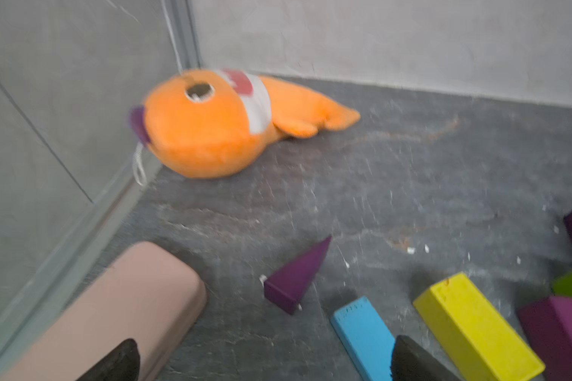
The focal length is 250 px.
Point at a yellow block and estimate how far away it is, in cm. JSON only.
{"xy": [497, 363], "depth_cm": 14.4}
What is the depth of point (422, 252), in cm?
21.6
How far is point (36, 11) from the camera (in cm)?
22.8
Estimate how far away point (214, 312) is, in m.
0.192
